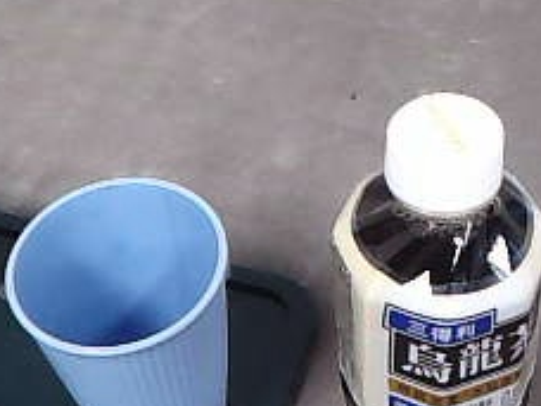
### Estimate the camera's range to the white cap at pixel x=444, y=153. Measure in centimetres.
27.8 centimetres.

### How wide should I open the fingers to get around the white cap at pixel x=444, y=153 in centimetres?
3.0 centimetres.

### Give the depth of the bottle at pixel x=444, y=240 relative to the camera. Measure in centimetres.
28.9 centimetres.

